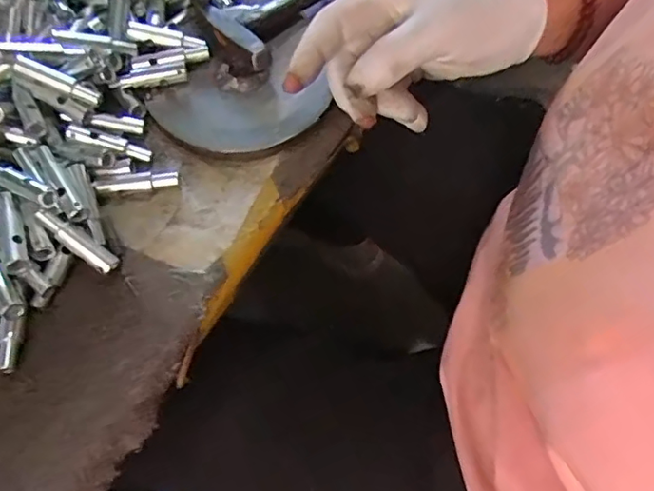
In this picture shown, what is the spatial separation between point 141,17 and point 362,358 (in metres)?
0.293

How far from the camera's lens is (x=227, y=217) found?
34.1 centimetres

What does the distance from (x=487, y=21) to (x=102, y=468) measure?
1.048 ft

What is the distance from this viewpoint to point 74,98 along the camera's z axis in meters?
0.347

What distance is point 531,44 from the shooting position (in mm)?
357

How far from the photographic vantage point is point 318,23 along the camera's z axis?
13.37 inches

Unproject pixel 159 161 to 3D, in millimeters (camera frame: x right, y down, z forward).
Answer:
(-105, -52, 362)

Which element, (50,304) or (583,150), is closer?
(583,150)

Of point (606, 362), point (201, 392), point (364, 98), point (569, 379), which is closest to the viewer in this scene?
point (606, 362)

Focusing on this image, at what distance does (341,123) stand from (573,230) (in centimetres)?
16.9

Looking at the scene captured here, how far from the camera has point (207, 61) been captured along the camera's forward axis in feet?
1.275

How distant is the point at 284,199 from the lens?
350mm

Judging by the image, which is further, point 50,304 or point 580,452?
point 50,304

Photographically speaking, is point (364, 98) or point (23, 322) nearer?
point (23, 322)

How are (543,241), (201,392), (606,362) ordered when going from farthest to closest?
(201,392) > (543,241) > (606,362)

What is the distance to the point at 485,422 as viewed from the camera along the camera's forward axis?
0.352m

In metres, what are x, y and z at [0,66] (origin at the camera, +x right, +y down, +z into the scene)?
(-0.196, -0.108, 0.349)

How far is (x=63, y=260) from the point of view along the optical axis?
0.320 m

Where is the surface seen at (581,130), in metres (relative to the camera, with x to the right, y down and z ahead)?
(0.127, -0.057, 0.289)

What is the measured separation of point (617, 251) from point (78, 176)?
11.12 inches

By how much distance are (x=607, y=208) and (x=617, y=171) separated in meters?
0.021

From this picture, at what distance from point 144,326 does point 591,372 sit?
0.221 meters

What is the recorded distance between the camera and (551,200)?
0.288m
